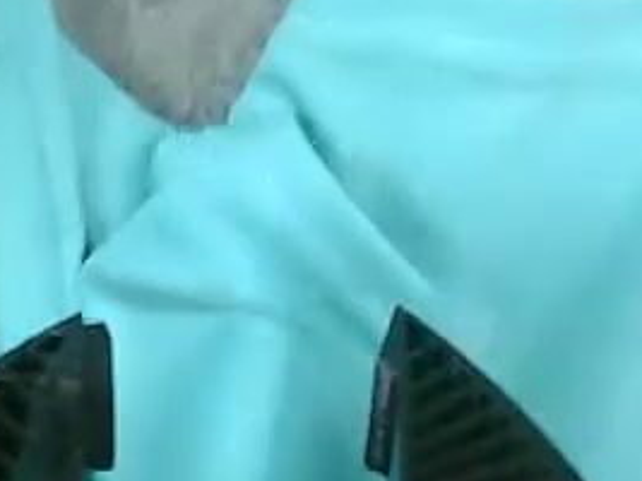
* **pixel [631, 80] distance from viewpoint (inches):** 8.0
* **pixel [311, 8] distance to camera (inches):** 7.4
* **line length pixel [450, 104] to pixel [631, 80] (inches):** 1.3
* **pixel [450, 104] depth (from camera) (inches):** 7.7
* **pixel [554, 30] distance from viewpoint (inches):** 7.8
